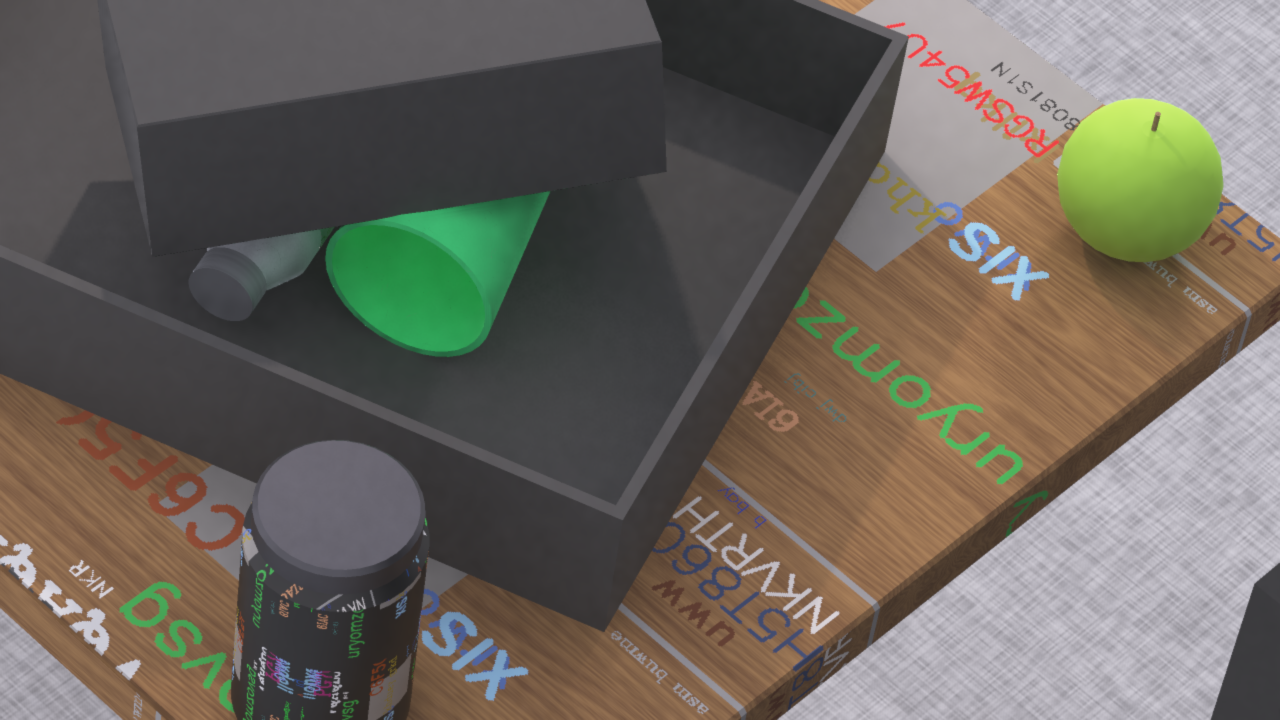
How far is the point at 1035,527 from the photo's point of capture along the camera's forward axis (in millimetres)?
3212

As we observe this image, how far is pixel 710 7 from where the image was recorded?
229.8cm

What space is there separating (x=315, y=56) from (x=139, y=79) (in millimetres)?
72

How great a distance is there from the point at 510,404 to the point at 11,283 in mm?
217

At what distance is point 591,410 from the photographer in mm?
2210

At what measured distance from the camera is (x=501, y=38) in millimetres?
2146

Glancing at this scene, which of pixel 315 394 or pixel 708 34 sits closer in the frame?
pixel 315 394

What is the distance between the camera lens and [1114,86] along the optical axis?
3.454 m

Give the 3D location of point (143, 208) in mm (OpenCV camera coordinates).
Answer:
(-204, -62, 2157)

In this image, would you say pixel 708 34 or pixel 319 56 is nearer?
pixel 319 56

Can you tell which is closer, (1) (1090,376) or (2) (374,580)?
(2) (374,580)

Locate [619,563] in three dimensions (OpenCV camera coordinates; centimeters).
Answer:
(-0.8, 8.2, 211.3)

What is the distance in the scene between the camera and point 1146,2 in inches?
138.02

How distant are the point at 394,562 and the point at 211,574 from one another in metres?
0.168

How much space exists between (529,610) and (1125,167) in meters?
0.331

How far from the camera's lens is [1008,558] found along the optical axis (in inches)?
125.79

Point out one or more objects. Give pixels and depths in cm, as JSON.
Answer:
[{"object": "jar", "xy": [330, 587], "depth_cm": 199.0}]

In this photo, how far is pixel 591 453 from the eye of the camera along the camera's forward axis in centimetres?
219.5
